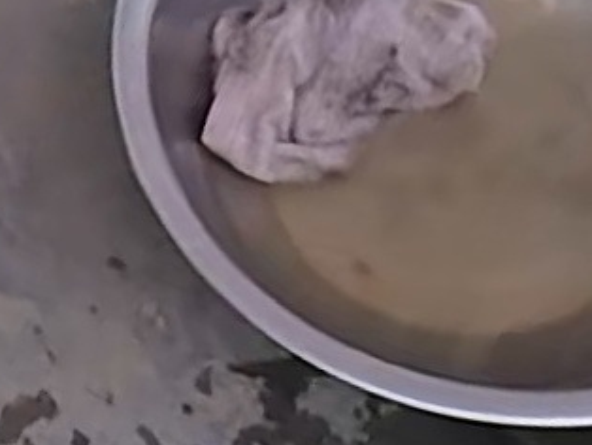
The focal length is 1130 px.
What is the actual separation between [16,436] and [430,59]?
0.255 meters

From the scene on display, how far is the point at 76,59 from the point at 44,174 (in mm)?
62

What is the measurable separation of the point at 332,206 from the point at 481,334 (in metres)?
0.090

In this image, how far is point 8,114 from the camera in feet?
1.809

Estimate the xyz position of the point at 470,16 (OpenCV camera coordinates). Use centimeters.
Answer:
(7.8, -9.4, 54.6)

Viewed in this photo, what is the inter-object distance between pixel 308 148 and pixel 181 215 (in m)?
0.112

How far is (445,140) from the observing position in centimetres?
55.5

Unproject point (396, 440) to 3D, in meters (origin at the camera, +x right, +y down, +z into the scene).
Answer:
(0.045, 0.096, 0.504)

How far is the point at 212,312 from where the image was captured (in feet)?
1.699

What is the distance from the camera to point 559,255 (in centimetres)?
53.9

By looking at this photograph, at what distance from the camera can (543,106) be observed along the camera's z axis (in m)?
0.575

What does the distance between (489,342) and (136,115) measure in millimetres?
188

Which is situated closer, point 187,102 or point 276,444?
point 276,444

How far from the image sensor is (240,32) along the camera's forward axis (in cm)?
55.1

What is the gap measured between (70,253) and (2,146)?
0.065 m

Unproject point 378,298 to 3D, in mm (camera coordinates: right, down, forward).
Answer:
(37, 36, 531)

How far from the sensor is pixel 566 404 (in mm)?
419

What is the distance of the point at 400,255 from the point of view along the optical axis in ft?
1.761

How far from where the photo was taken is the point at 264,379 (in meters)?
0.509
